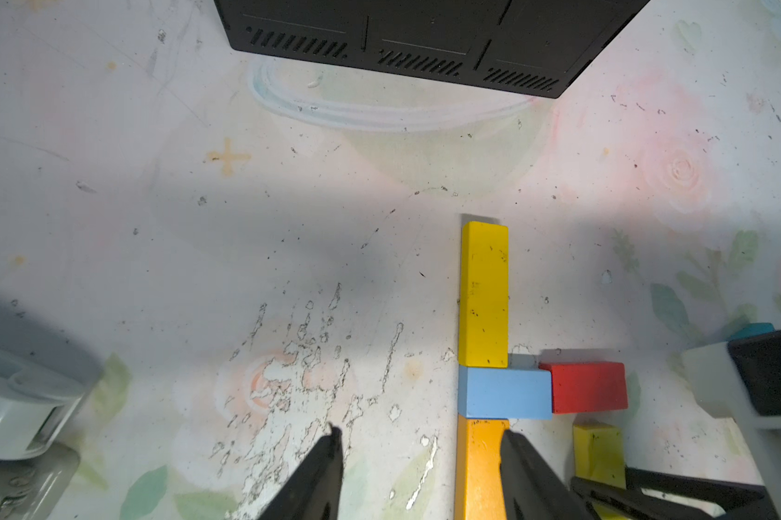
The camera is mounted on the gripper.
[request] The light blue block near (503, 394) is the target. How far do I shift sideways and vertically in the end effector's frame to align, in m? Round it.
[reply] It's 0.05 m right and 0.07 m down in the gripper's frame.
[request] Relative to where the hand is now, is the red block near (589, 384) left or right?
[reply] The red block near (589, 384)? right.
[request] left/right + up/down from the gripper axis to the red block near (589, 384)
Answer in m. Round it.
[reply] The alignment correction needed for the red block near (589, 384) in gripper coordinates is 0.11 m right and 0.08 m down.
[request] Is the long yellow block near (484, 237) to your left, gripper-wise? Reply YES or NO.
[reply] NO
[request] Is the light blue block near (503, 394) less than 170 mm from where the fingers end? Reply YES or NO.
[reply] YES
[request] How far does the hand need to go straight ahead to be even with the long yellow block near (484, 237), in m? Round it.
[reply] Estimated 0.13 m.
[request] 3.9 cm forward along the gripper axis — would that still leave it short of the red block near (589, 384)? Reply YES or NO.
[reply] YES
